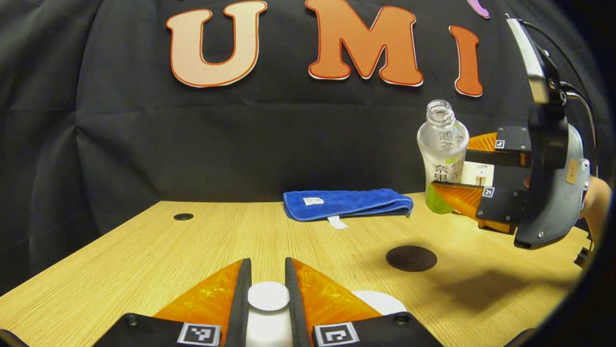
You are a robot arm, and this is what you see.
what depth is the wooden table @ 148,261 at
I need it in inches. -> About 13.0 in from the camera.
what depth is the white teacup lid @ 268,326 at
I need it in inches. -> About 3.4 in from the camera.
what depth is the folded blue cloth @ 348,202 at
I need it in inches. -> About 26.3 in from the camera.
what depth is the round black coaster @ 411,258 at
I need it in inches. -> About 15.4 in from the camera.
what depth is the spot at pixel 201,174 at
I need it in inches. -> About 26.3 in from the camera.
what depth is the spot at pixel 189,286 at
I need it in inches. -> About 11.4 in from the camera.
Who is nearer to the camera, the spot at pixel 328,326 or the spot at pixel 338,205? -> Going with the spot at pixel 328,326.
What is the true 3D distance from the folded blue cloth @ 348,202 to the spot at pixel 245,6? I need it in inches. -> Close to 29.2 in.
